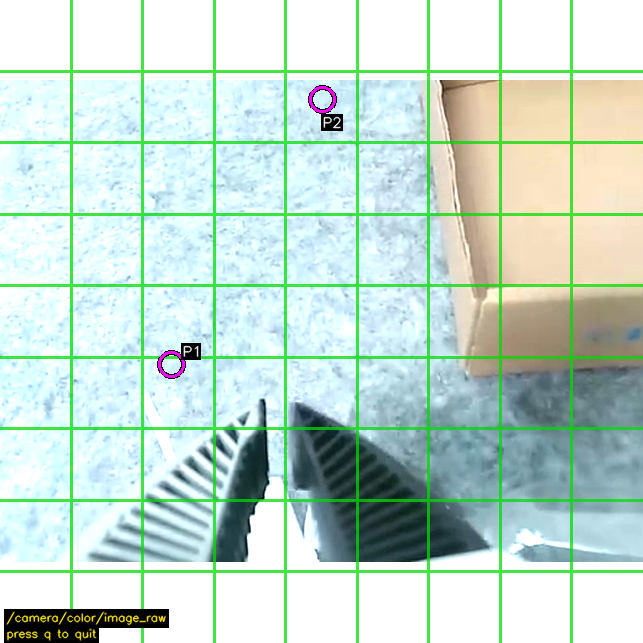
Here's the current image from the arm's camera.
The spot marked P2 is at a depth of 29.1 cm.
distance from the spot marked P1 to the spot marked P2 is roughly 16.0 cm
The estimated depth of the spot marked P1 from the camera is 22.8 cm.
